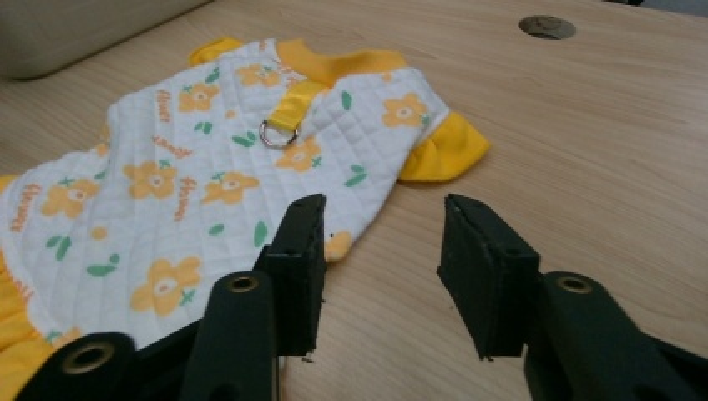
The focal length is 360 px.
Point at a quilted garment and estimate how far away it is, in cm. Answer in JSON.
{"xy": [144, 216], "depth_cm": 18.5}
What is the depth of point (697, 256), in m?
0.173
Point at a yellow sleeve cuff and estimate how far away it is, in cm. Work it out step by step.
Position in the image: (456, 146)
Endpoints: (424, 141), (459, 175)
Apparent span = sqrt((459 - 424)**2 + (175 - 141)**2) = 49 px
Physical span ~ 2.8 cm
Distance = focal length * physical span / apparent span = 360 * 2.8 / 49 = 20.6 cm
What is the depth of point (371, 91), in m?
0.223
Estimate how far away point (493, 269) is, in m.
0.072
